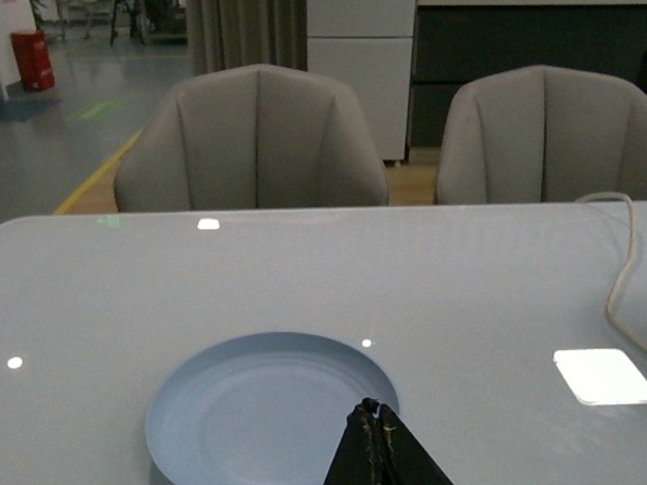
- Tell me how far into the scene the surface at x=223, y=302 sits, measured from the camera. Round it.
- approximately 24 in
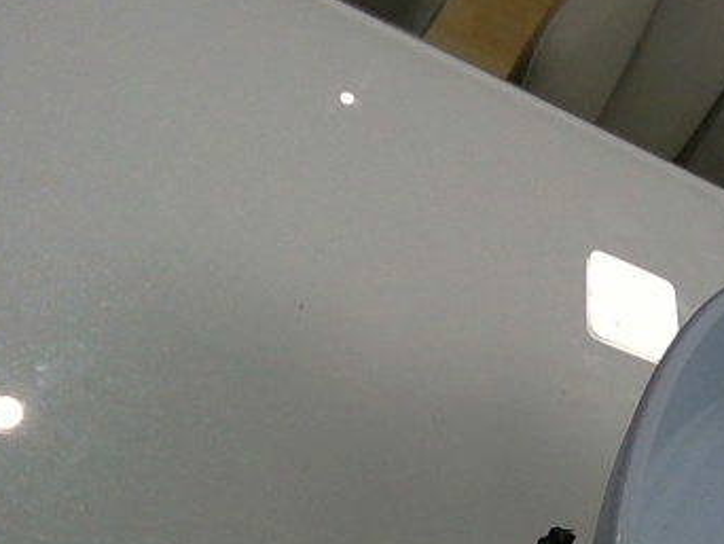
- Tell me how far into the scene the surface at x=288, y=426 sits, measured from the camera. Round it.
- approximately 15 in
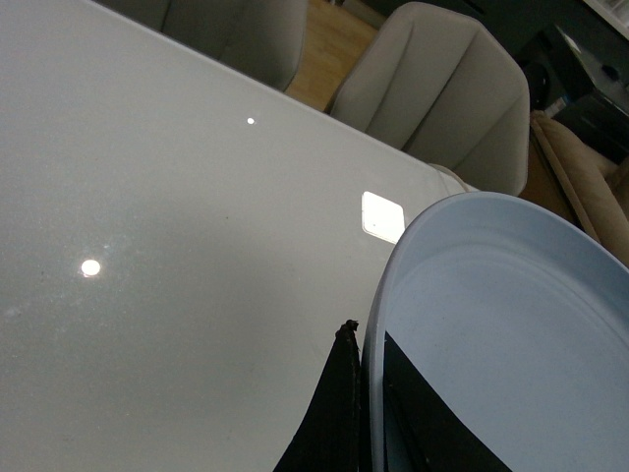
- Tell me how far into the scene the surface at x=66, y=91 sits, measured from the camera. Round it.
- approximately 16 in
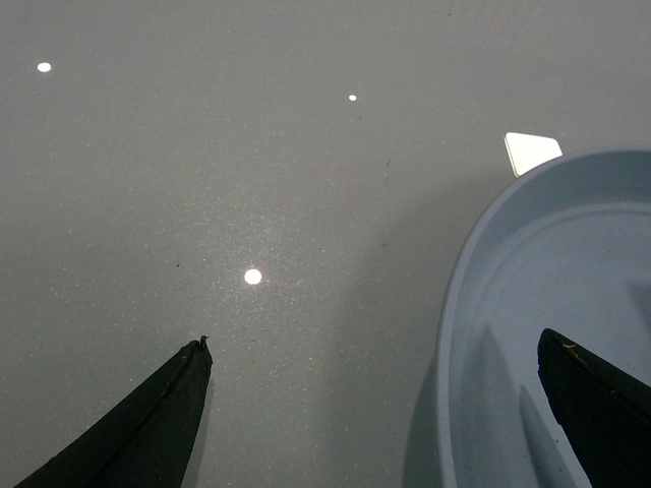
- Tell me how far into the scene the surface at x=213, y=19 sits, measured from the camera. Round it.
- approximately 7 in
